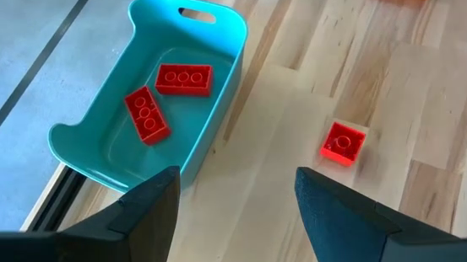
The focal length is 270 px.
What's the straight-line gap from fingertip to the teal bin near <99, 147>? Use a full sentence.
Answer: The teal bin near <99, 147> lies roughly 251 mm from the fingertips.
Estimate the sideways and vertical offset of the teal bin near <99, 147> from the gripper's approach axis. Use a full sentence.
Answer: In the gripper frame, pointing the fingers straight at the teal bin near <99, 147> calls for a shift of 148 mm left and 67 mm down.
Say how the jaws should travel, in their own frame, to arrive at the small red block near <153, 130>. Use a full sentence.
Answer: Using the gripper's own axes, the move from the fingertips to the small red block near <153, 130> is 83 mm left, 45 mm down and 189 mm forward.
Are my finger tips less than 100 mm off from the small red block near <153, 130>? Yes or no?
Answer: no
